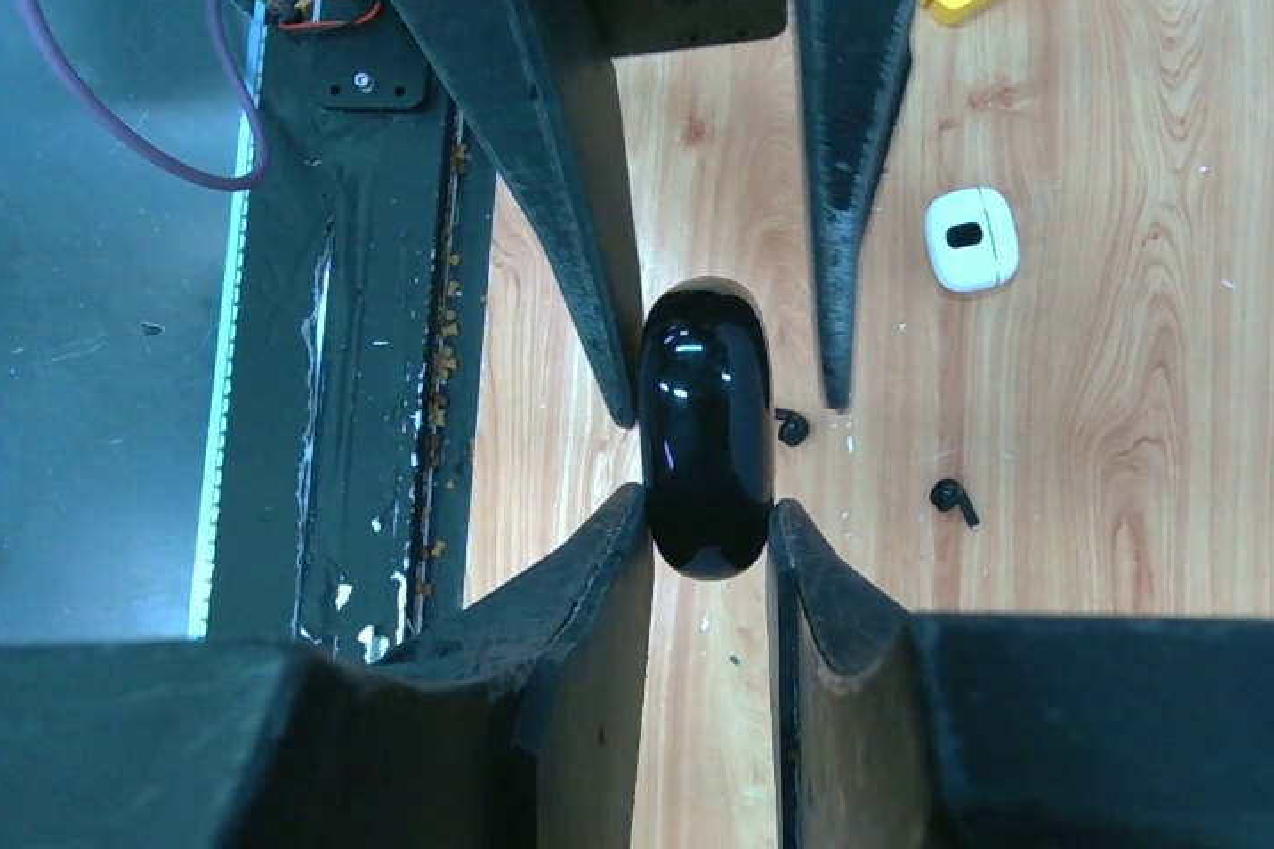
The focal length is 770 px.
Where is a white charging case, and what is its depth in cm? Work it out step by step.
Location: (972, 225)
Endpoints: (961, 191), (982, 288)
Apparent span = √((982 − 961)² + (288 − 191)²) = 99 px
Actual span ≈ 5.2 cm
Distance from the camera = focal length × actual span ÷ apparent span = 770 × 5.2 ÷ 99 = 40.4 cm
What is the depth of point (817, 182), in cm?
11.6
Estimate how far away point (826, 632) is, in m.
0.08
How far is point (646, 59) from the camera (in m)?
0.44
